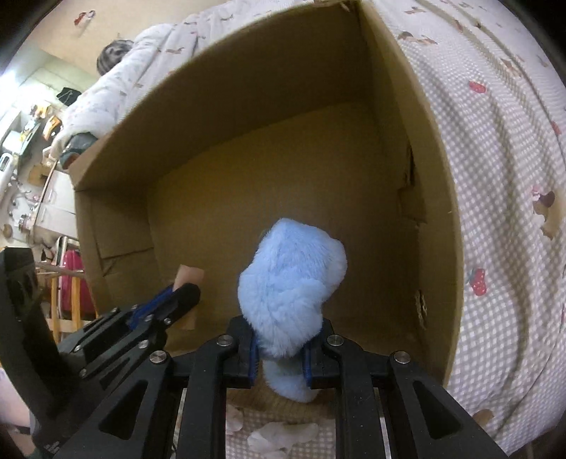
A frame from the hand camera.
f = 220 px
In the comparison between point (346, 113) and point (172, 375), the closer to the camera is point (172, 375).
Subtracting the depth of point (150, 334) from that of point (188, 156) gives 8.7 centimetres.
Depth comparison of point (321, 343) and point (118, 333): the farther is point (118, 333).
From where the picture was taken, point (215, 356) is about 6.9 centimetres away.
